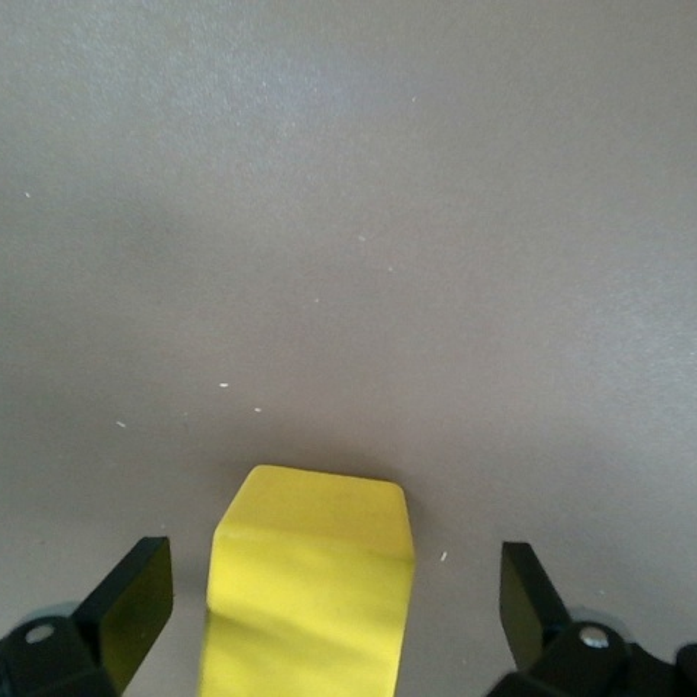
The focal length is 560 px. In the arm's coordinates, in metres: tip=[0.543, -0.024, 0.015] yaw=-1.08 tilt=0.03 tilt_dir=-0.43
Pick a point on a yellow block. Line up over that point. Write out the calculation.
Yellow block: pixel (311, 562)
Spot straight below the gripper: (341, 555)
Error right in the image ≈ -0.006 m
Error up in the image ≈ 0.012 m
Image right, in the arm's axes = (cos(yaw), sin(yaw)) = (cos(-1.08), sin(-1.08)) = (0.471, -0.882)
Image up, in the arm's axes = (-sin(yaw), cos(yaw)) = (0.882, 0.471)
Move = error right * image right + error up * image up = -0.006 * (0.471, -0.882) + 0.012 * (0.882, 0.471) = (0.008, 0.011) m
Goal = tip + move = (0.543, -0.024) + (0.008, 0.011) = (0.551, -0.013) m
Distance to move = sqrt(0.008^2 + 0.011^2) = 0.014 m
Lined up to begin with (within 0.02 m)? 0.014 < 0.02, so yes
